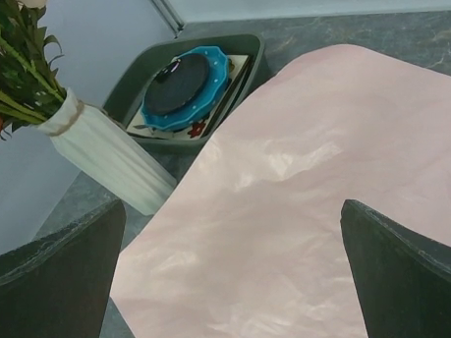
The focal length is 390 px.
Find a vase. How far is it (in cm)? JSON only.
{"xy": [86, 138], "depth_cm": 50.8}
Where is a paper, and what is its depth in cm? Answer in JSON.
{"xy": [233, 290], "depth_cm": 49.5}
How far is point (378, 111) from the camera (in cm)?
53.9
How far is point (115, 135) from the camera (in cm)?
54.2
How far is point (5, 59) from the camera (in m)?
0.394
